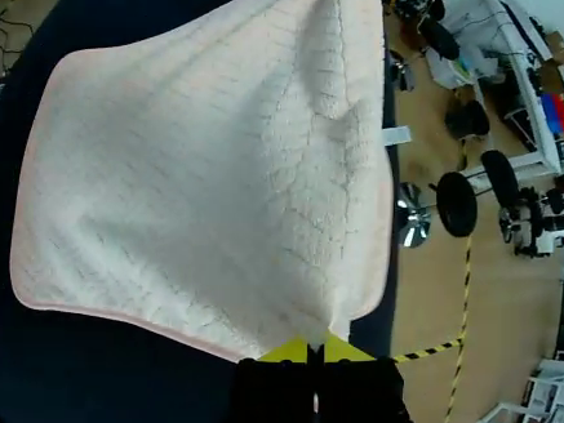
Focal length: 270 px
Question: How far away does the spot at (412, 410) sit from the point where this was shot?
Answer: 1.17 m

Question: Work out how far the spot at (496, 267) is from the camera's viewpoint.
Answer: 1.64 m

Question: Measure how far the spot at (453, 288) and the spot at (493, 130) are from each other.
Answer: 1.62 m

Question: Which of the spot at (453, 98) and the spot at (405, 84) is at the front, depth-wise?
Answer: the spot at (405, 84)

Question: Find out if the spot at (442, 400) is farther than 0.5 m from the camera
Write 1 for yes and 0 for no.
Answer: 1

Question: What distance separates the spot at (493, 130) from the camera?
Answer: 1.89 m

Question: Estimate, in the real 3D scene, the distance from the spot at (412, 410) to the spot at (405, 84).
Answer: 2.05 m

